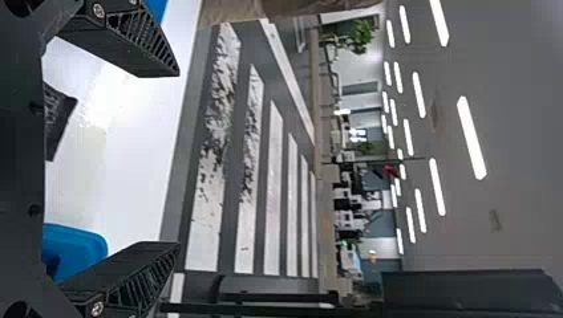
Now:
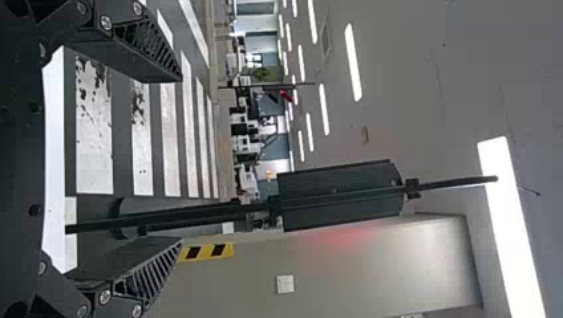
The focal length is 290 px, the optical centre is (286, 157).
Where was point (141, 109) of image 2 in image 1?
[249, 188]
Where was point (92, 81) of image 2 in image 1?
[211, 166]
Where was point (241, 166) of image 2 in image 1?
[342, 243]
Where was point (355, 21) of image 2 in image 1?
[470, 94]
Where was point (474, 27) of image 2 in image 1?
out of view
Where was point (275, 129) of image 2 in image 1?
[380, 204]
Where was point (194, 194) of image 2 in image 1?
[293, 273]
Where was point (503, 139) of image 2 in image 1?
out of view
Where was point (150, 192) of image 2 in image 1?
[250, 270]
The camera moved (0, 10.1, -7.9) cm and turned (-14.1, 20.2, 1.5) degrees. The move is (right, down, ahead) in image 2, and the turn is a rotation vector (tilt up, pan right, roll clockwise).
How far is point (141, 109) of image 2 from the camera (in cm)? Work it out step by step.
Same point in image 1: (249, 188)
Lens distortion: small
Without the rotation = (249, 188) rotated by (14.1, -20.2, -1.5) degrees = (134, 117)
Parallax in y = 117 - 109 = 8 px, too small to triangulate
Depth by eye ~ 271.9 cm
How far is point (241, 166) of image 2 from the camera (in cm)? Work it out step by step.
Same point in image 1: (342, 243)
Lens distortion: small
Without the rotation = (342, 243) rotated by (14.1, -20.2, -1.5) degrees = (239, 168)
Parallax in x = 239 - 241 = -2 px, too small to triangulate
Depth by eye ~ 956.6 cm
